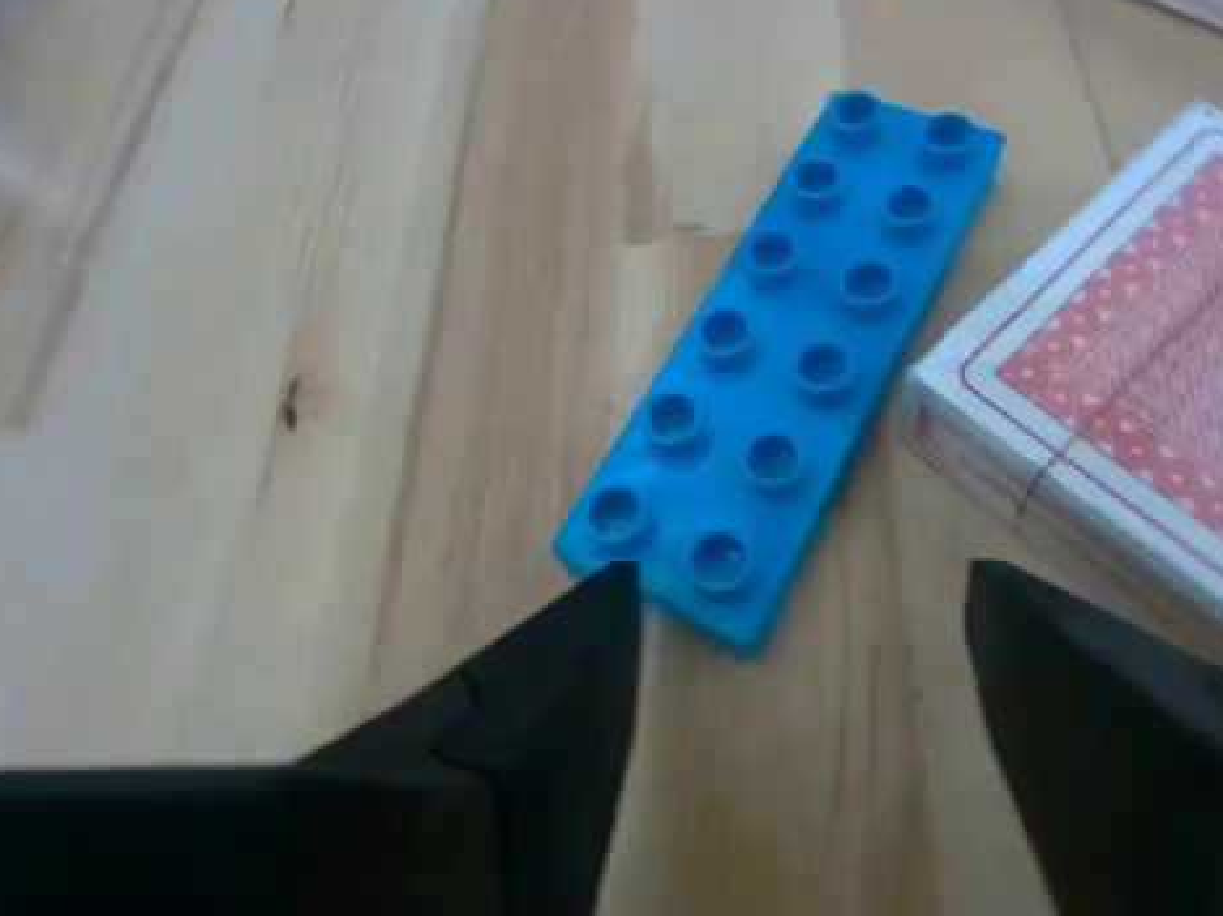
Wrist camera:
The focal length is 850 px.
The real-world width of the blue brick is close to 1.2 in.
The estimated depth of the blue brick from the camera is 4.6 in.
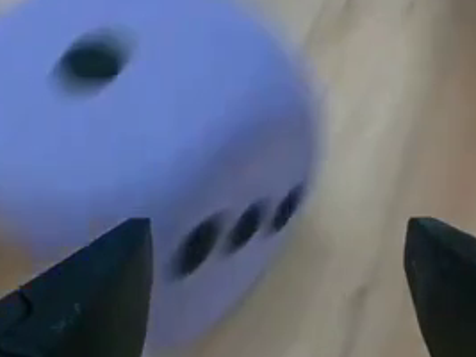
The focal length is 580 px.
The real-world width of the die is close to 4.1 in.
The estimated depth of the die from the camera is 5.1 in.
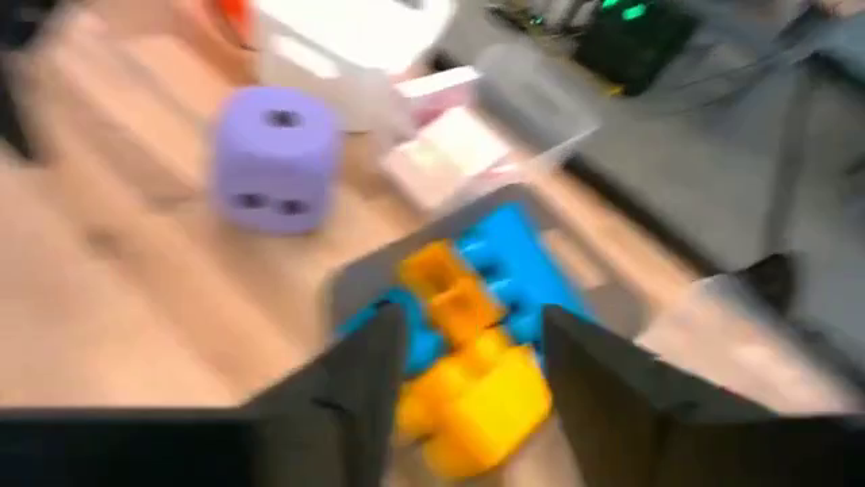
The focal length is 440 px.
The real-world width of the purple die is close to 3.1 in.
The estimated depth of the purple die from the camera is 11.1 in.
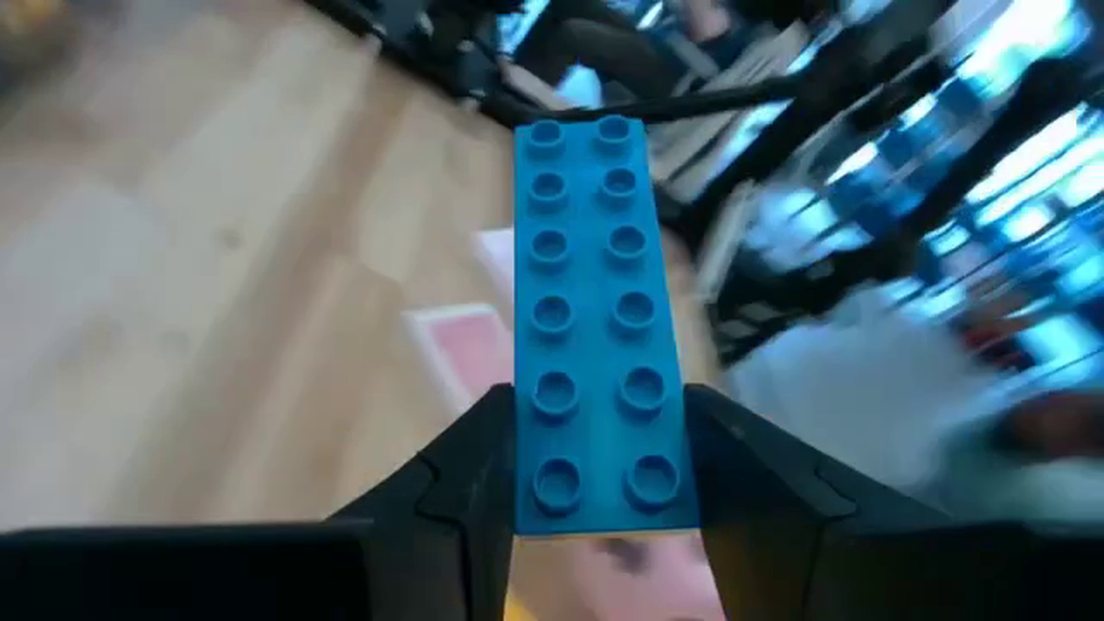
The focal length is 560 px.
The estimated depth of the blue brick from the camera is 3.8 in.
